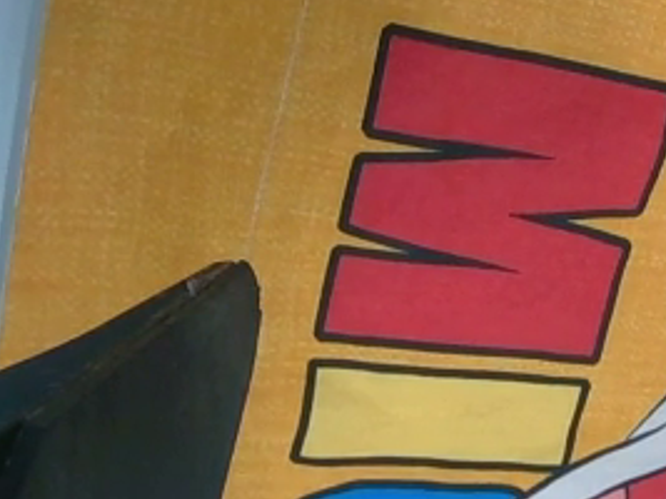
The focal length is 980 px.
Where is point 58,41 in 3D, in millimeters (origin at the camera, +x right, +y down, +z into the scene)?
(-52, -40, 196)

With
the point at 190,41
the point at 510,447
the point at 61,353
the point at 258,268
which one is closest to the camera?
the point at 61,353

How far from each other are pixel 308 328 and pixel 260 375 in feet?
0.049

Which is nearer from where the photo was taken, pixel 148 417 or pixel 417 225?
pixel 148 417

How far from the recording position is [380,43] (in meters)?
0.204

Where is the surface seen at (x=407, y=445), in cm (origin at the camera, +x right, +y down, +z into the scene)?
(1.9, 4.8, 24.7)

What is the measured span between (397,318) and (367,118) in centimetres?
5.0

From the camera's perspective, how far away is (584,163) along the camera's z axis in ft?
0.730

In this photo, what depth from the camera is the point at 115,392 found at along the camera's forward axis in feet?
0.355

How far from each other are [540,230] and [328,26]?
2.78 inches

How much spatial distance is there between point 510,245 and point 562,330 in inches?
1.14

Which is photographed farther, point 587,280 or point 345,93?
point 587,280

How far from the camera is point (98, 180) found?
20.9 cm

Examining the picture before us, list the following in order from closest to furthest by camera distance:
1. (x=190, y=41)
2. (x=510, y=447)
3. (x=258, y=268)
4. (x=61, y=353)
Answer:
(x=61, y=353) → (x=190, y=41) → (x=258, y=268) → (x=510, y=447)

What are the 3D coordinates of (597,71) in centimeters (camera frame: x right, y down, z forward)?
(6.0, -4.1, 21.4)

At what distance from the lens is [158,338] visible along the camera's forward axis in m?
0.119

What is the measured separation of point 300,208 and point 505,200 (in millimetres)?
47

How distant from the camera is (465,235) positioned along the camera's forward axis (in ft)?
0.741

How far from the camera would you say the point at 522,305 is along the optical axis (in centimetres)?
23.7

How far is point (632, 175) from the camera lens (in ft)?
0.741

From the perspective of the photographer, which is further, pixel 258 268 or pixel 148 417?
pixel 258 268

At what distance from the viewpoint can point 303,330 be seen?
230 millimetres

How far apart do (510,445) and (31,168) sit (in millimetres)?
133
